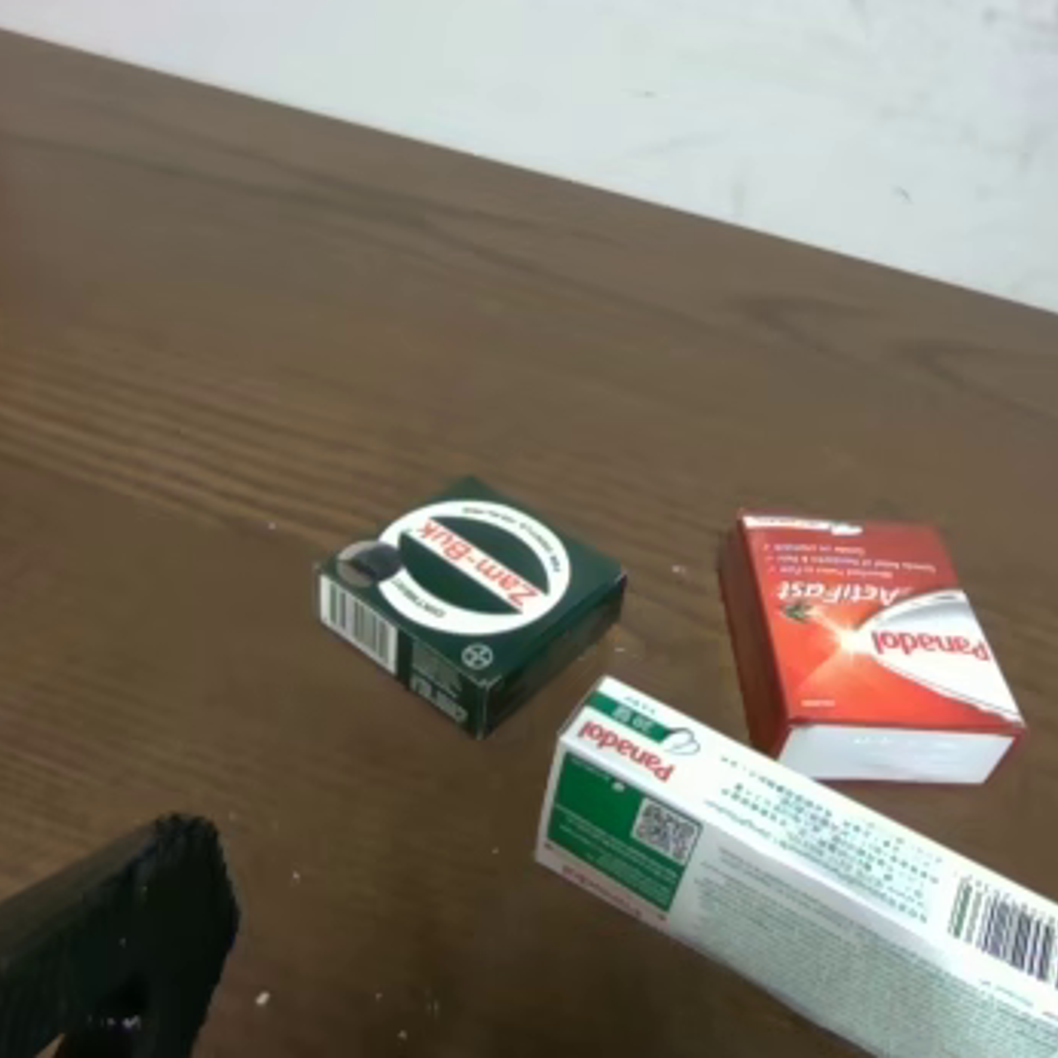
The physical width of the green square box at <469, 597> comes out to 2.6 inches.
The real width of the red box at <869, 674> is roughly 3.0 inches.
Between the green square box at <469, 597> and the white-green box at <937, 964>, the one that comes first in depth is the white-green box.
